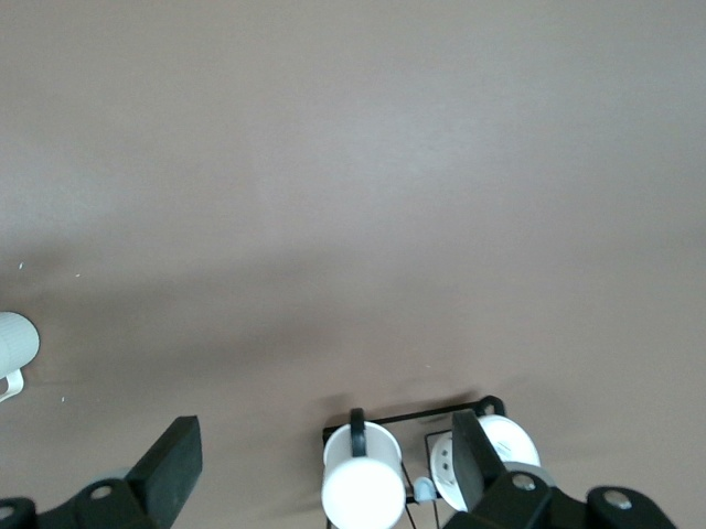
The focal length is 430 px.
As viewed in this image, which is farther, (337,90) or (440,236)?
(440,236)

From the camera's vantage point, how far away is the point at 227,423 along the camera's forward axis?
59.0cm

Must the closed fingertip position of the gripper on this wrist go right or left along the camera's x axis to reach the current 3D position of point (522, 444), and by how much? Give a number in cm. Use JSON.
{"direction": "right", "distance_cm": 19.1}

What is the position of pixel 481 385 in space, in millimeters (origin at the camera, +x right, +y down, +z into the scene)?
(174, 165, 589)

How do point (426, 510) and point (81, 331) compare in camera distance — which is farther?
point (426, 510)

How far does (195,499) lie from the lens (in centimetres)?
60.8

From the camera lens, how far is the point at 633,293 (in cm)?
57.2

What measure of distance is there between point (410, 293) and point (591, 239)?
24.8cm

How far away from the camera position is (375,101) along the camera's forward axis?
52.3cm

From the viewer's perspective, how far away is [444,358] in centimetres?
58.1

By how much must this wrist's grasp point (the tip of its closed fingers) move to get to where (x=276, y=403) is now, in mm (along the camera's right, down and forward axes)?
(-99, 130, 423)

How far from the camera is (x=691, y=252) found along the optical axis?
564 millimetres

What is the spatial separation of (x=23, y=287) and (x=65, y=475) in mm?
274

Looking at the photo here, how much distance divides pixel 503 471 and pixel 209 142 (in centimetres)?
51.2

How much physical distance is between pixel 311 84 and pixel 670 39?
17.41 inches

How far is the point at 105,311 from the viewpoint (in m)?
0.559

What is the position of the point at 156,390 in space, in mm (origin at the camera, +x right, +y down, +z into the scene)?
(-273, 170, 579)

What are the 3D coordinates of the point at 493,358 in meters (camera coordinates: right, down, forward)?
(0.189, 0.127, 0.583)

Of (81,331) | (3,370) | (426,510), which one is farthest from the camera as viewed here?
(426,510)

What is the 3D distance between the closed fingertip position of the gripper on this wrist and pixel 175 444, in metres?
0.056

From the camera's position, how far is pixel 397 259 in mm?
556

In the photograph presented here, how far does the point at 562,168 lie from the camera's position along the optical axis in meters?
0.542

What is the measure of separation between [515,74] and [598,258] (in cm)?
26.2

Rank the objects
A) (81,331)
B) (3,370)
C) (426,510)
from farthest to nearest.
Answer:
(426,510)
(81,331)
(3,370)

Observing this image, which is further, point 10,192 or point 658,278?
point 658,278

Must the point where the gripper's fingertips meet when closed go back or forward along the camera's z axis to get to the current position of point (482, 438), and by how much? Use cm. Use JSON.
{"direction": "back", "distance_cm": 3.6}

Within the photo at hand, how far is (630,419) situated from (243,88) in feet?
2.264
